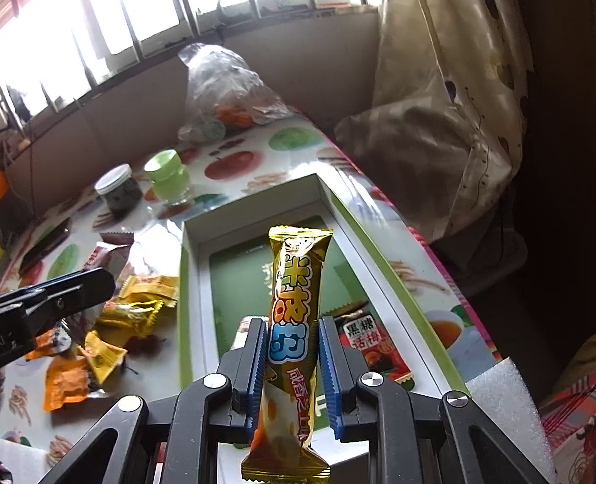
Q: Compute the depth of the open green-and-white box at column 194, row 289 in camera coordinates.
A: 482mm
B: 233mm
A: B: 233mm
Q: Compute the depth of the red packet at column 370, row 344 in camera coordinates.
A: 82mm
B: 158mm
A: B: 158mm
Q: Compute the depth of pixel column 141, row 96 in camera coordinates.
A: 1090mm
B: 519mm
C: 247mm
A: B: 519mm
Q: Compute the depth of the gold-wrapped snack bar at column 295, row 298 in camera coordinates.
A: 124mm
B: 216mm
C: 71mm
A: A: 124mm
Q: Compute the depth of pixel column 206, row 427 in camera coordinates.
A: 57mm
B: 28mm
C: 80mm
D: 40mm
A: A: 57mm
